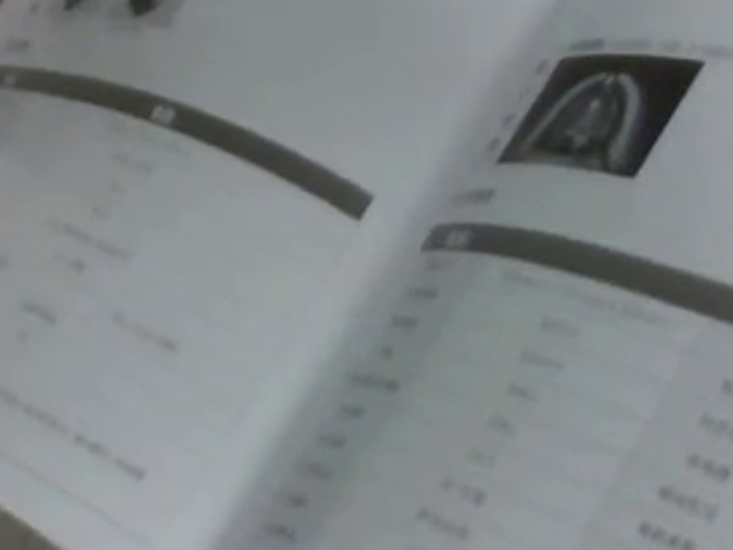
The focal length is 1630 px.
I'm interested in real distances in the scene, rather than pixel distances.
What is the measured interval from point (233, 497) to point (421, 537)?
5.9 centimetres

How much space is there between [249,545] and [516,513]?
72 mm

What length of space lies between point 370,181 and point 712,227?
0.09 metres

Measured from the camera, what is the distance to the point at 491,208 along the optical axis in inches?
15.03

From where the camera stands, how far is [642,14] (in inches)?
15.15

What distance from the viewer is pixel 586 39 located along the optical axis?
39.1cm

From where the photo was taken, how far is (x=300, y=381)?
386 millimetres

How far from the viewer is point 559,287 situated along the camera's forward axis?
0.36 metres

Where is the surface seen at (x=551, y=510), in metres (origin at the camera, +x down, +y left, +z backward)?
(0.048, -0.037, -0.329)

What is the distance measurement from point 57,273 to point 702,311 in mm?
180

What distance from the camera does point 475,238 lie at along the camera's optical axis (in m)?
0.38

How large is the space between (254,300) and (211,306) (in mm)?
12

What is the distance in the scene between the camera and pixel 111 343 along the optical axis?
413mm

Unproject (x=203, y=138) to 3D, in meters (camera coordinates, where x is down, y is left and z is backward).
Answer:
(-0.035, 0.043, -0.430)

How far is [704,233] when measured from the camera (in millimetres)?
347

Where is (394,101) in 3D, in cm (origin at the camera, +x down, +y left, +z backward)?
(-4.2, -0.7, -40.3)

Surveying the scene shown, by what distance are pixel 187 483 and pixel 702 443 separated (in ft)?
0.41

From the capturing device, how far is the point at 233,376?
0.39m
